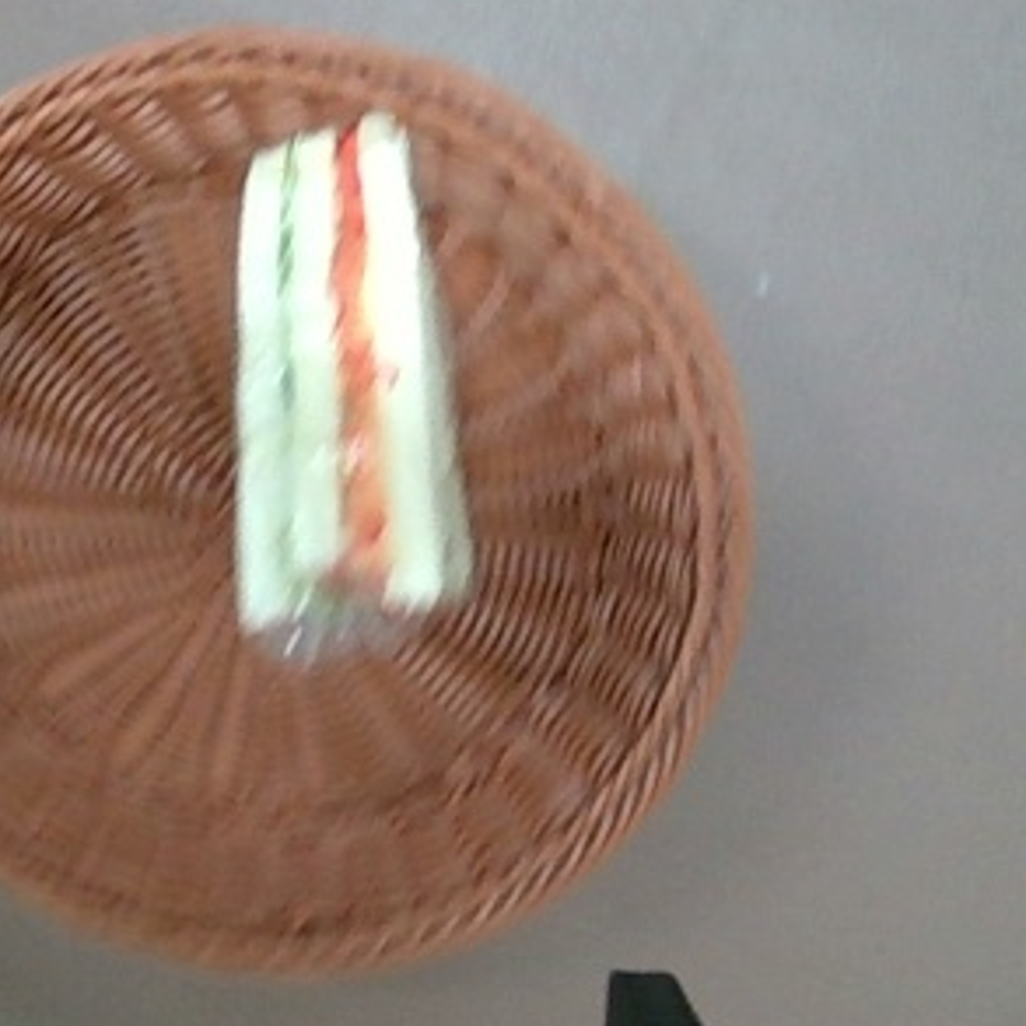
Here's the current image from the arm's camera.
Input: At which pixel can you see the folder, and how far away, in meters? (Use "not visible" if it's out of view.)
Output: not visible
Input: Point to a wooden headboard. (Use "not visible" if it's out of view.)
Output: not visible
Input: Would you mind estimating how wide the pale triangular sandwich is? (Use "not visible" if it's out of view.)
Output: 0.055 metres wide.
